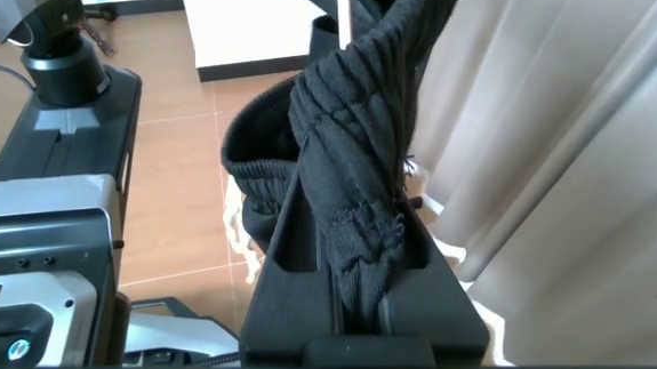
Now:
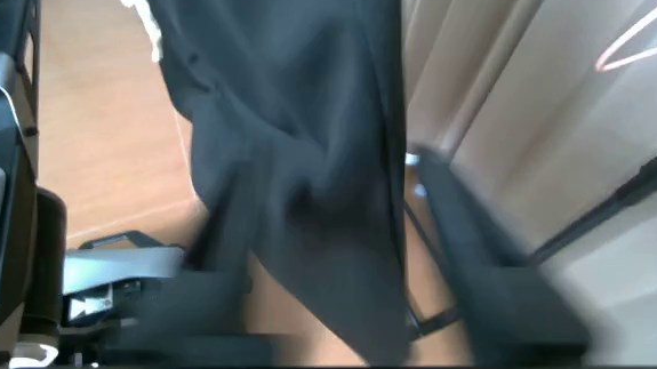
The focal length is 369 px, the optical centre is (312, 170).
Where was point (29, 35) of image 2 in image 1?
[127, 153]
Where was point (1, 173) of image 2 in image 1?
[94, 290]
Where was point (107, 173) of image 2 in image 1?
[152, 228]
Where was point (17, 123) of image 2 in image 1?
[110, 240]
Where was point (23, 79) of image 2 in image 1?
[119, 195]
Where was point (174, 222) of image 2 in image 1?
[209, 288]
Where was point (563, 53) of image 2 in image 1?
[615, 184]
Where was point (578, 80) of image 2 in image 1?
[630, 212]
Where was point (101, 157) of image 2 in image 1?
[148, 211]
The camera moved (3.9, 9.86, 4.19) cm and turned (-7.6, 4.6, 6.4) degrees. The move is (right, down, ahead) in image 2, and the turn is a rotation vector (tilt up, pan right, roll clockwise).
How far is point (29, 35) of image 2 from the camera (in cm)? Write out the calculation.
Match in image 1: (127, 153)
Lens distortion: small
Corrected for the turn = (127, 153) rotated by (7.6, -4.6, -6.4) degrees = (82, 125)
Shift in y = 125 - 35 = 90 px
Pixels from centre = 125 - 170 = -45 px
Depth = (focal length · move down - pixels from centre · move ahead) / shift = (369 · 9.86 - (-45) · 4.19) / 90 = (3638.34 - (-188.55)) / 90 = 3826.89 / 90 = 42.5 cm
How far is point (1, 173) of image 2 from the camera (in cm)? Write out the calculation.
Match in image 1: (94, 290)
Lens distortion: too large to triangulate
Depth by eye ≈ 32.7 cm
